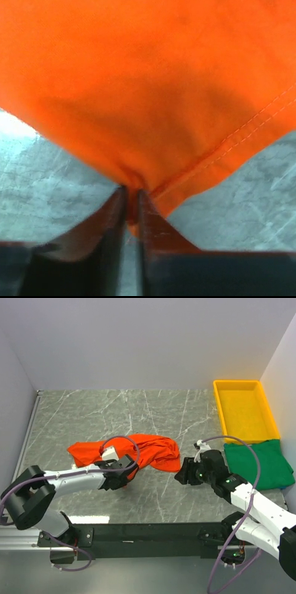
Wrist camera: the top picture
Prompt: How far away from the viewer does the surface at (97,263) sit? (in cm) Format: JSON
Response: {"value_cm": 6.5}

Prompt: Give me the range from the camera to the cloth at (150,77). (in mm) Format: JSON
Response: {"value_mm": 135}

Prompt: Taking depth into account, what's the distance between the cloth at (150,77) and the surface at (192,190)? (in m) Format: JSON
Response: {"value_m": 0.063}

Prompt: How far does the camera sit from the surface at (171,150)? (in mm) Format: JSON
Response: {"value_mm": 147}

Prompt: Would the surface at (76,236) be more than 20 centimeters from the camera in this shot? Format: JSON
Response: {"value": false}

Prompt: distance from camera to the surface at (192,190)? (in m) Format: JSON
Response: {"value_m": 0.155}

